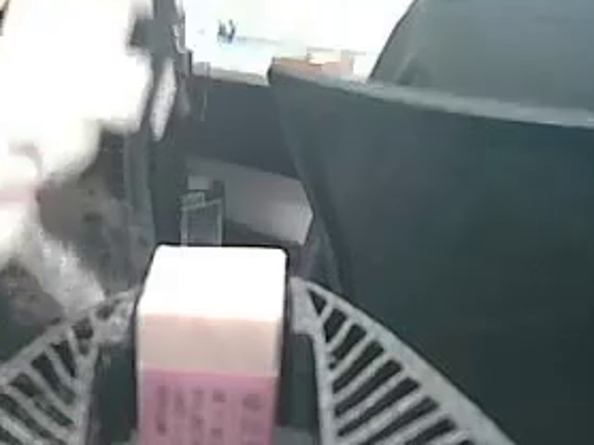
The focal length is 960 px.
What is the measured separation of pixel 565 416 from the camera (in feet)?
2.700

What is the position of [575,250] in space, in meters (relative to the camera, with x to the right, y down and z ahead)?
(0.217, 0.021, 0.766)

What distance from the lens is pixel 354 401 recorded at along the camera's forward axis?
0.347 feet

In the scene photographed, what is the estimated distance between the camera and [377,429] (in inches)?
4.00

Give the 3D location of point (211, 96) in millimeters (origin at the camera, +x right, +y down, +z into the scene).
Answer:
(-219, -323, 2458)

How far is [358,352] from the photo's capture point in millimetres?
114

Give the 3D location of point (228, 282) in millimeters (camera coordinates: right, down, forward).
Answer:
(-9, 8, 125)

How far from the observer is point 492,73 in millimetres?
926

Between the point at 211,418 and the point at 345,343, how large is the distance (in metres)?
0.022

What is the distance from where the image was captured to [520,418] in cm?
84.7

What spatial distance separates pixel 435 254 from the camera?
84.5cm

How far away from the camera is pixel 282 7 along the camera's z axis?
2811 mm

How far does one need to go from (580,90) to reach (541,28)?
0.083 metres

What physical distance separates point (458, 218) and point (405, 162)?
66mm

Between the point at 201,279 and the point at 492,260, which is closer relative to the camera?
the point at 201,279

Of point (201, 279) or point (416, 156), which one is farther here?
point (416, 156)

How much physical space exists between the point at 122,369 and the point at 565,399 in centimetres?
74.9

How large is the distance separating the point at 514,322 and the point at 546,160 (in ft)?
0.489

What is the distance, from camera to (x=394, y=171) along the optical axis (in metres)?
0.844

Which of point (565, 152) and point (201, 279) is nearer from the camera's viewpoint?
point (201, 279)

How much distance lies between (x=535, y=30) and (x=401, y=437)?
0.872 metres
